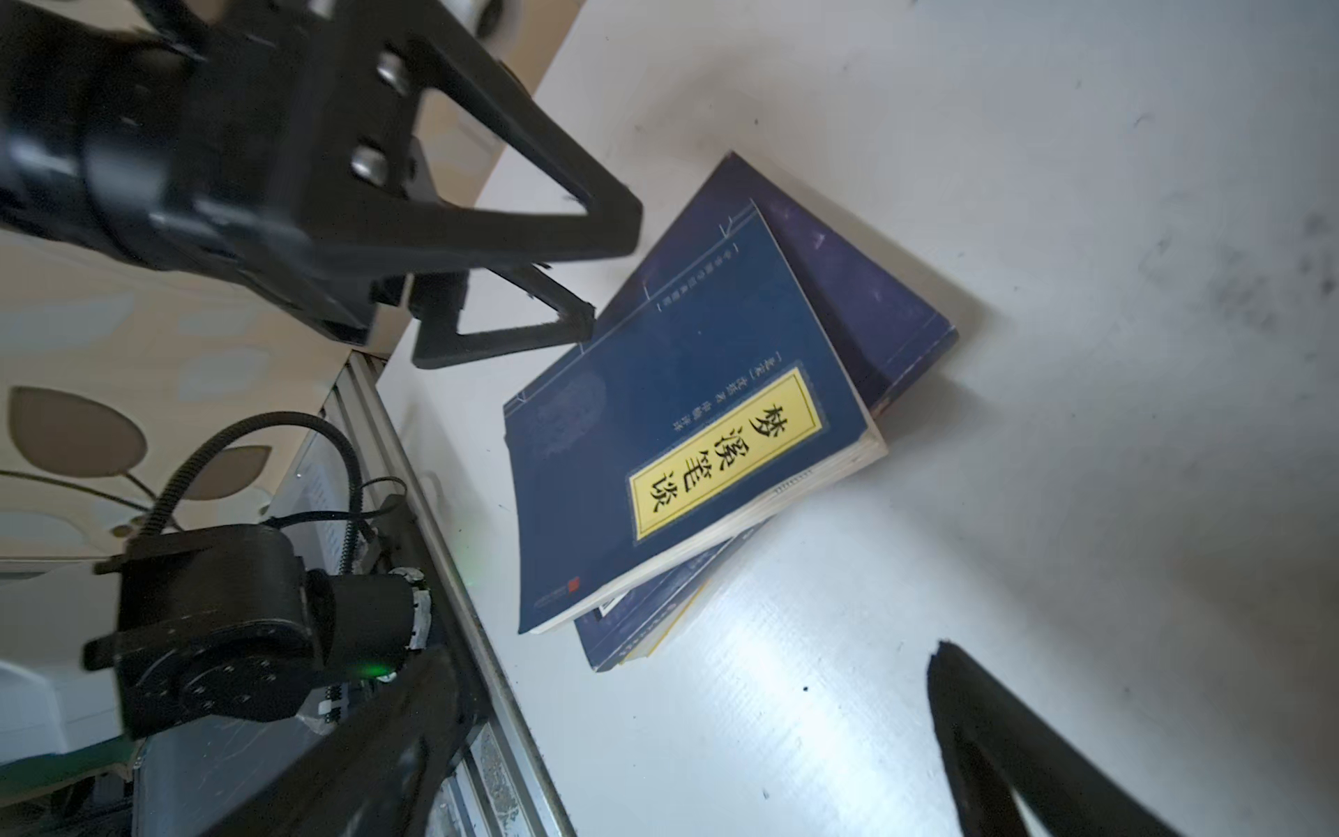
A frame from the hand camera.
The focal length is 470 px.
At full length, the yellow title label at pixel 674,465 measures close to 9.0 cm.
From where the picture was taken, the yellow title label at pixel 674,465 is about 20.4 cm away.
